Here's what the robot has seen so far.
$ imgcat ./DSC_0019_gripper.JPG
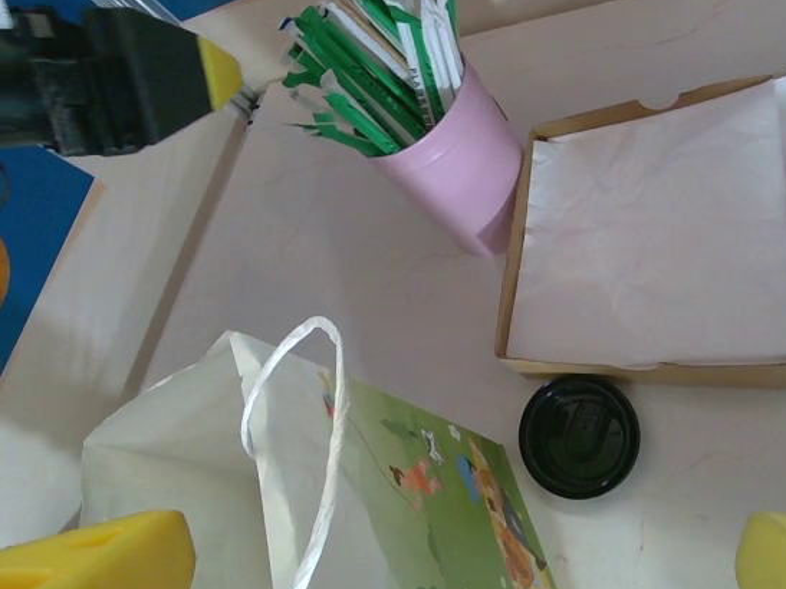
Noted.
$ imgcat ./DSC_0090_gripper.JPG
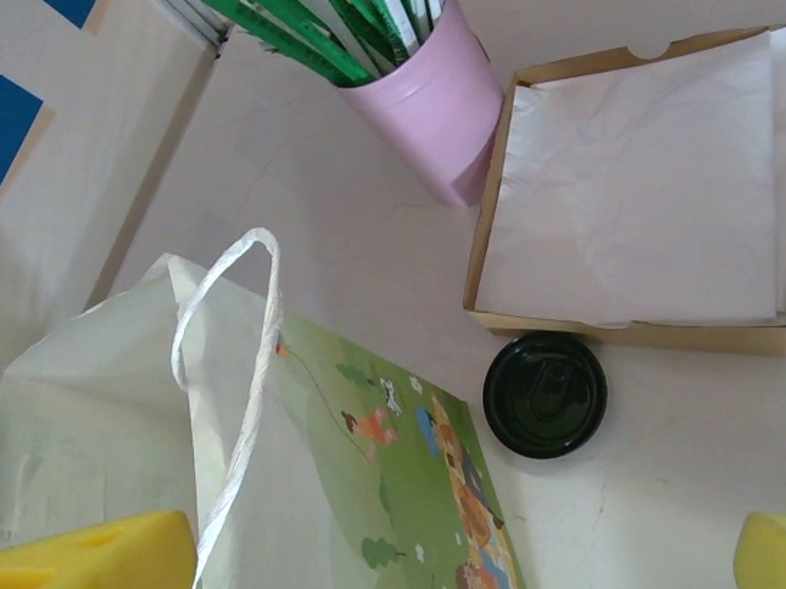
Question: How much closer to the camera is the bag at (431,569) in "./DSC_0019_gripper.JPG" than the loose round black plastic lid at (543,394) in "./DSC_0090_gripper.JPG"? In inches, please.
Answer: 5.5 inches.

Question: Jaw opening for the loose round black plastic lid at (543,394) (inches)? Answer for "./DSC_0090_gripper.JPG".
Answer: 3.5 inches.

